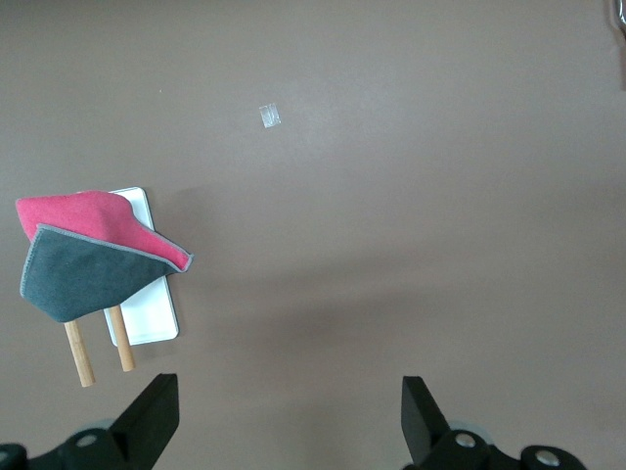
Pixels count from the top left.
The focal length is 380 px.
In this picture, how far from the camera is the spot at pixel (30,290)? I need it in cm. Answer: 44.7 cm or so.
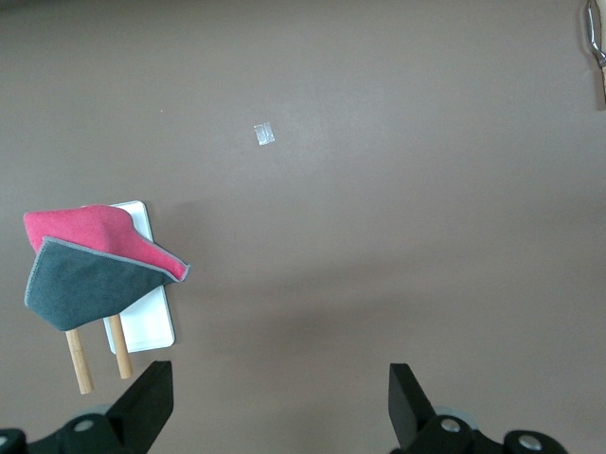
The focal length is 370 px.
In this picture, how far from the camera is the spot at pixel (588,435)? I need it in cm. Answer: 60.4 cm or so.
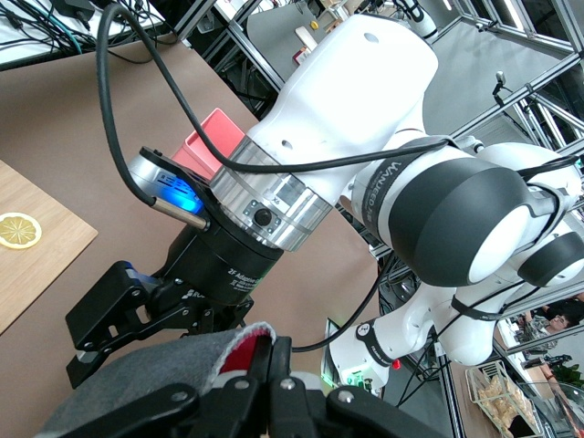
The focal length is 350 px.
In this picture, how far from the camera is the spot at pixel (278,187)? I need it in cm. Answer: 28.6 cm or so.
